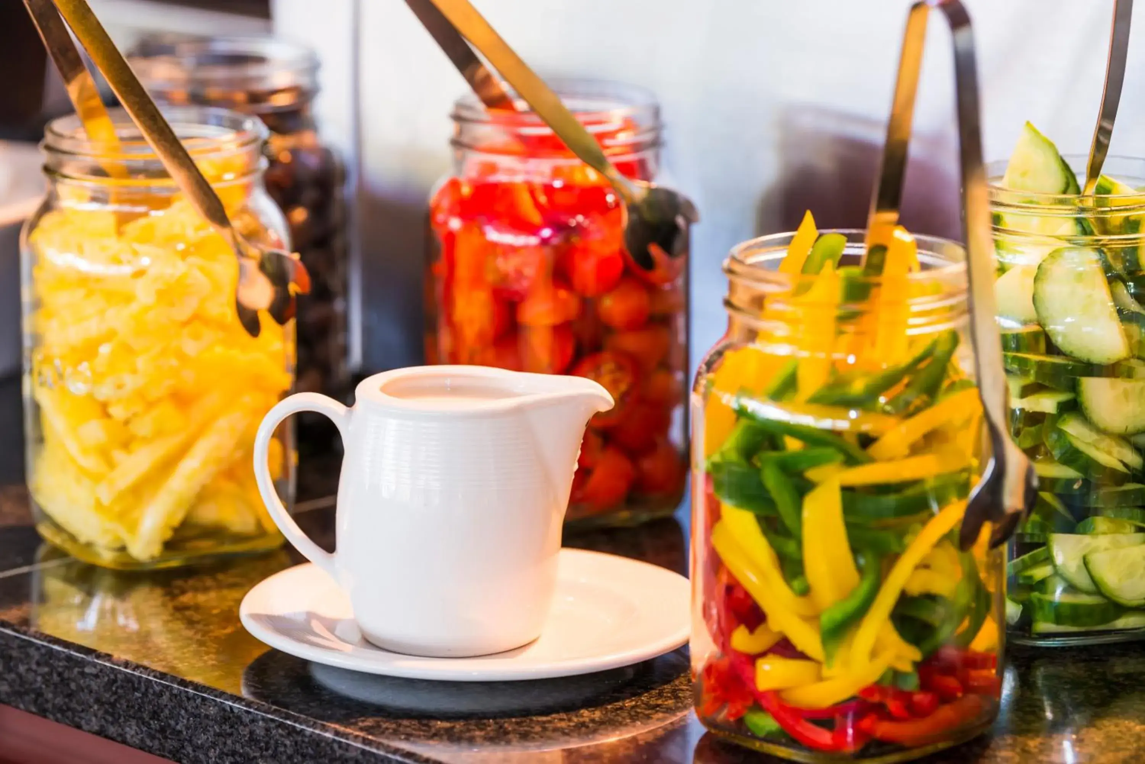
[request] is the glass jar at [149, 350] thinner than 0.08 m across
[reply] no
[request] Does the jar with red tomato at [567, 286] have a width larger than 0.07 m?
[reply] yes
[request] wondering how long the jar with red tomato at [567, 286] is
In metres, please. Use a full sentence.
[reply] In the real world, the longest dimension of the jar with red tomato at [567, 286] is about 0.173 m.
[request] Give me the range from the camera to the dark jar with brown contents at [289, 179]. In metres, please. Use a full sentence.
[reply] The dark jar with brown contents at [289, 179] lies at roughly 1.053 m from the camera.
